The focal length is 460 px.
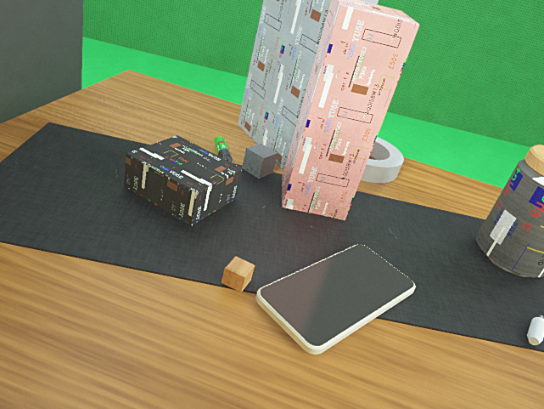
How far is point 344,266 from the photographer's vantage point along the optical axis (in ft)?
1.398

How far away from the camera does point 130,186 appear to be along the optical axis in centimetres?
46.1

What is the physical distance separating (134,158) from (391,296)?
27.1 centimetres

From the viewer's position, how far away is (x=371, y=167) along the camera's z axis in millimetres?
600

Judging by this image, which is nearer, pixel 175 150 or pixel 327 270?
pixel 327 270

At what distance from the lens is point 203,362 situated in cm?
31.5

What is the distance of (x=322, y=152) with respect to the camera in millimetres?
467

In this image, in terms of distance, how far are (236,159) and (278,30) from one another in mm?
165

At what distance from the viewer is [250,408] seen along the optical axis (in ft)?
0.968

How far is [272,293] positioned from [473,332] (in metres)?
0.182

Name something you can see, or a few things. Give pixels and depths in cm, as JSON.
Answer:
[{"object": "box", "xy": [182, 178], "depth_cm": 43.0}, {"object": "phone", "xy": [333, 297], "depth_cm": 38.7}, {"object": "plug", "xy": [536, 330], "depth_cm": 40.8}, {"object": "block", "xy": [238, 274], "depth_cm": 36.9}]

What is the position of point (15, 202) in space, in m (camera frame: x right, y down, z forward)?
(-0.228, -0.002, 0.406)

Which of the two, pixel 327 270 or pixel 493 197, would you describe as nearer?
pixel 327 270

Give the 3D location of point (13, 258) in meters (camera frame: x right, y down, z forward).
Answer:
(-0.200, 0.041, 0.354)

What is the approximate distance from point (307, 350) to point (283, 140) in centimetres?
30.0

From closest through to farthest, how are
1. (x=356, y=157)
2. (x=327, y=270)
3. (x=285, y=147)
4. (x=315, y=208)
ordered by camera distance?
1. (x=327, y=270)
2. (x=356, y=157)
3. (x=315, y=208)
4. (x=285, y=147)

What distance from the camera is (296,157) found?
0.471 m

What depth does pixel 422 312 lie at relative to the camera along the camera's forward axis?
411 millimetres
